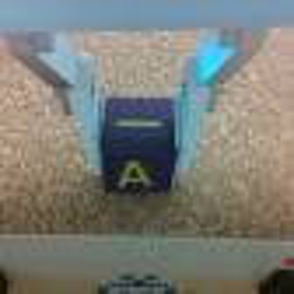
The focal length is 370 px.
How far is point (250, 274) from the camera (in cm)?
24.4
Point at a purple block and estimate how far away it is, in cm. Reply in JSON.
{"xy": [138, 152], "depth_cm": 18.0}
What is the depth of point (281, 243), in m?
0.198
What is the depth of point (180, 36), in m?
0.297
